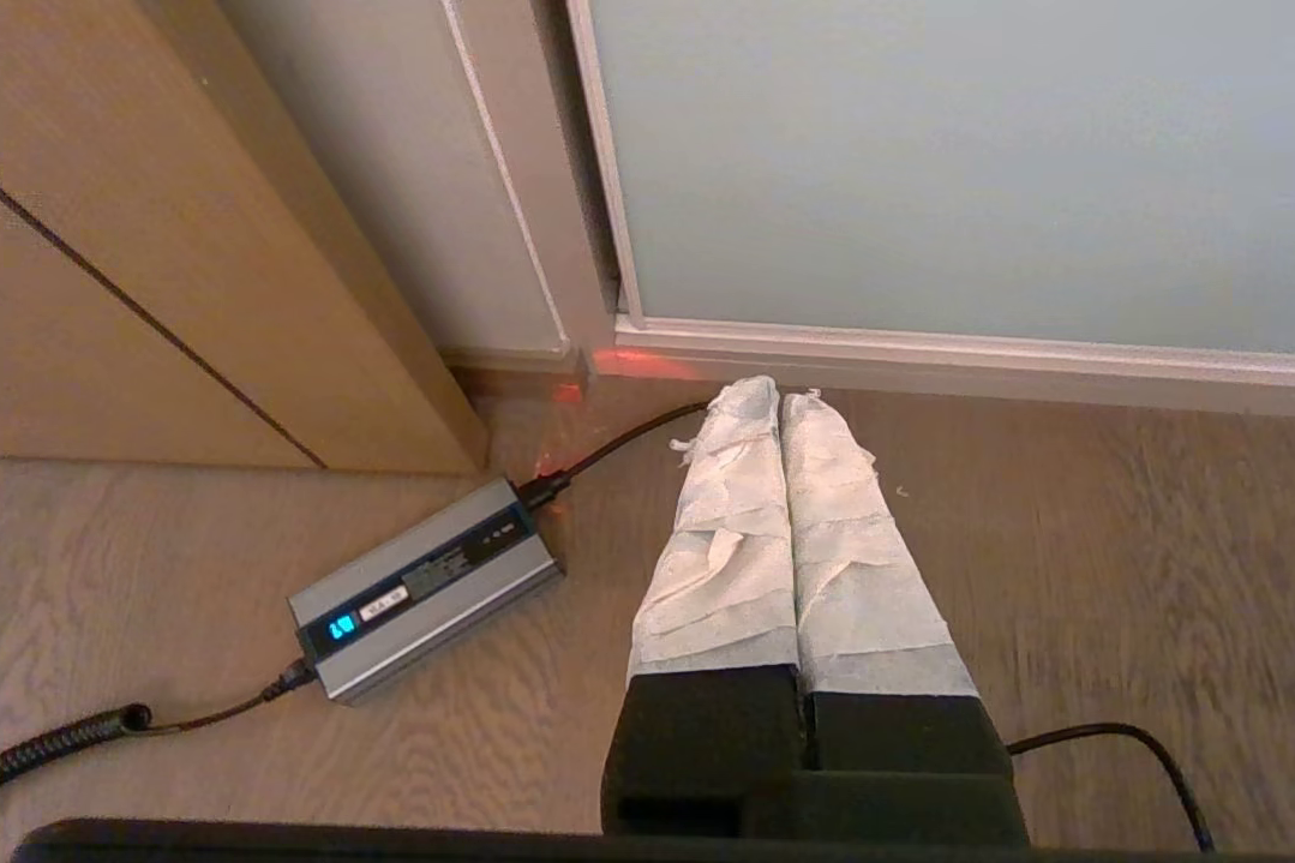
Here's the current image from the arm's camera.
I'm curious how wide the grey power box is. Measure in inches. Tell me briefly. Approximately 4.0 inches.
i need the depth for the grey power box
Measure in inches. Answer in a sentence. It's 26.5 inches away.
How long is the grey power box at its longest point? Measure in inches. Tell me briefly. About 8.4 inches.
